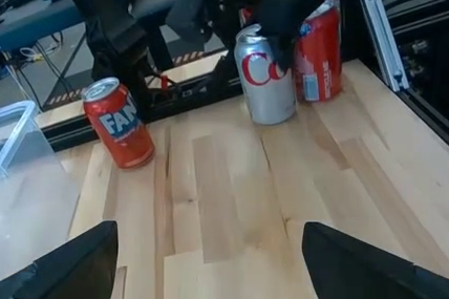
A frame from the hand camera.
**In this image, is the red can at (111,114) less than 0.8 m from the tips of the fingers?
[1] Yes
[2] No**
[1] Yes

